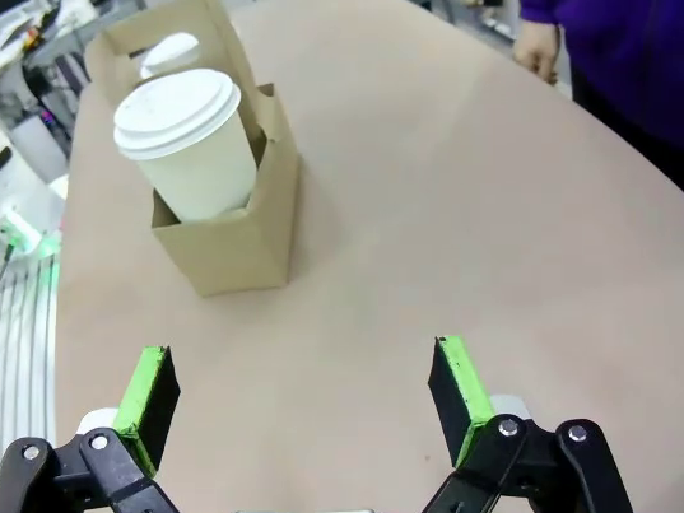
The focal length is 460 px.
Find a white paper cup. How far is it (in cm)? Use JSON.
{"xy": [178, 125], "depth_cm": 28.3}
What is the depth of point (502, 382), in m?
0.272
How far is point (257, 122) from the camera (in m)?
0.375
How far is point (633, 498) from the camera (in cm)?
18.6
